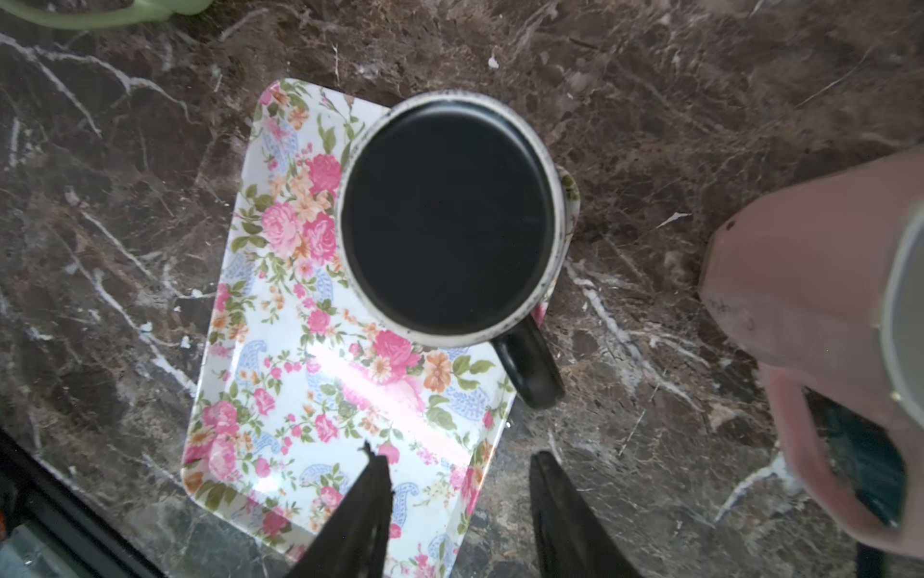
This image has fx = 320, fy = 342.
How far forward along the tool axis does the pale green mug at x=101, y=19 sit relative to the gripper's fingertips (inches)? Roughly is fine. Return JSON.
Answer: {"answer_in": 7}
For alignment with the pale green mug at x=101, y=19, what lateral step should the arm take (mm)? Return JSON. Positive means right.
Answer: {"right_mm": -216}
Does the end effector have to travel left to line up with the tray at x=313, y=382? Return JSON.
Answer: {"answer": true}
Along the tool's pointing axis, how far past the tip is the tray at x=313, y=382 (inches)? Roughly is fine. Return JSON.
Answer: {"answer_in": 5}
